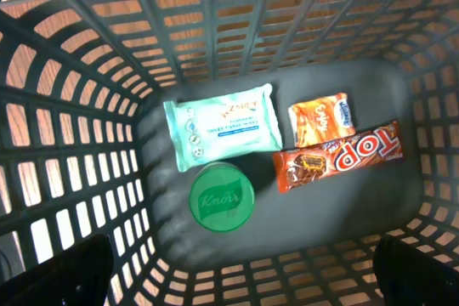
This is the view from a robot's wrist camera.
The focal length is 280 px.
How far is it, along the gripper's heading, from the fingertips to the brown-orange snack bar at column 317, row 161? 23.6 cm
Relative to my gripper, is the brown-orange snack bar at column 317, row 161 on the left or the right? right
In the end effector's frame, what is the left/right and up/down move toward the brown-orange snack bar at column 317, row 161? 9.6 cm right, then 9.0 cm down
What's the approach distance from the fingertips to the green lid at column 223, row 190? 15.7 cm
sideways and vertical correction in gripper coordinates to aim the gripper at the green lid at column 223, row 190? 1.7 cm left, then 8.0 cm down
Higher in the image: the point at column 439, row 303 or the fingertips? the fingertips
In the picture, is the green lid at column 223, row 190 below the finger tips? no
